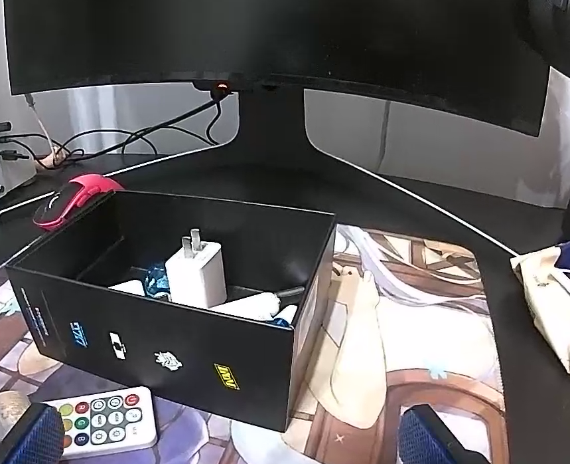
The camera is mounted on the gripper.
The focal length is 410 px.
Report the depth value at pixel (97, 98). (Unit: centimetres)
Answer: 65.8
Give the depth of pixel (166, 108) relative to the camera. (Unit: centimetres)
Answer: 62.9
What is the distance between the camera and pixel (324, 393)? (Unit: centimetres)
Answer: 21.8
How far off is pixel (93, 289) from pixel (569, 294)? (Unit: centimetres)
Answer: 33.2
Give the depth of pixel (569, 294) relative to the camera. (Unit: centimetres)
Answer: 26.4
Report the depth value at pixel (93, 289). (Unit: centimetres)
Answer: 18.2
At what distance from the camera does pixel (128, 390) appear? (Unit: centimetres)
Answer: 20.2
